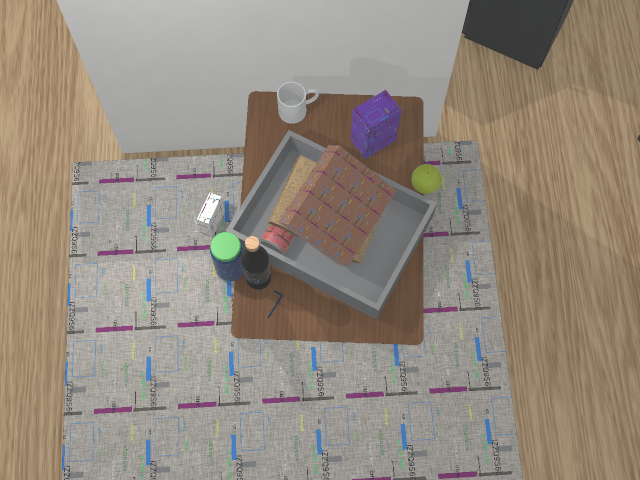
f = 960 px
- What's the camera depth reading for the box @ (x=338, y=205)?
- ~2.14 m
- Which of these is closer to the viewer: the mug @ (x=293, y=101) or pixel (x=0, y=364)?
- The mug @ (x=293, y=101)
- Pixel (x=302, y=142) — depth?
- ~2.31 m
